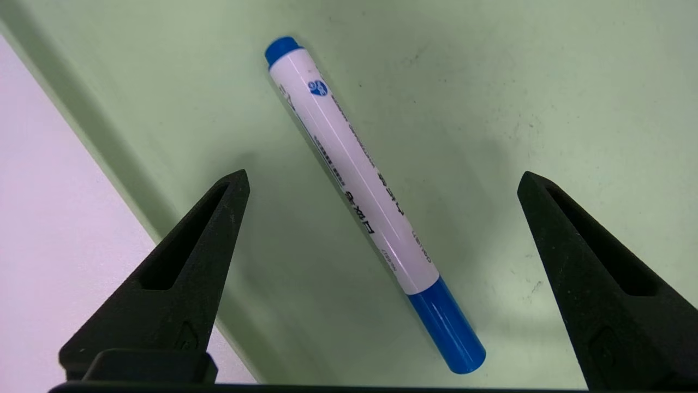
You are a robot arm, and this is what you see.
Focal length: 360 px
Along the viewing direction, how far away is pixel column 40, row 60? (Unit: meters) Leave out the unit.
Answer:
0.129
What distance separates pixel column 383, row 190 from the camera? (Unit: meters) Leave out the unit.
Answer:
0.132
Estimate the distance from the camera to pixel column 476, row 118. (Unit: meters) Leave out the unit.
Answer:
0.149
I want to know how far pixel column 468, row 317 is from pixel column 40, row 60. (Unit: meters) Leave out the unit.
Answer:
0.194
How far is pixel column 304, row 274 from me, looking through this camera? (Unit: meters) Leave out the unit.
Answer:
0.144
Find the depth of pixel column 460, row 30. (Unit: meters) Leave out the unit.
Answer:
0.148
Please give distance of pixel column 102, row 260 from pixel column 383, row 190. (Unit: meters) Leave out the unit.
Answer:
0.113
